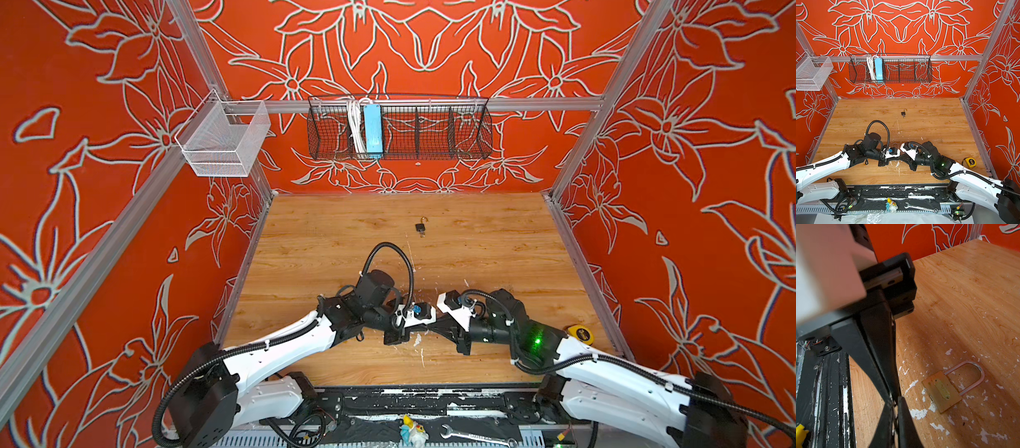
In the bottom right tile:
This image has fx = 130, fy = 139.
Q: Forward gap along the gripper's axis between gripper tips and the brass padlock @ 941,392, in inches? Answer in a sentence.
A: Measured along the approach axis, the fingertips are short of the brass padlock @ 941,392 by 3.6 in.
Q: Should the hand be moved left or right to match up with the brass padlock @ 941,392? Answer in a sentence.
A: With respect to the fingers, the brass padlock @ 941,392 is located on the right.
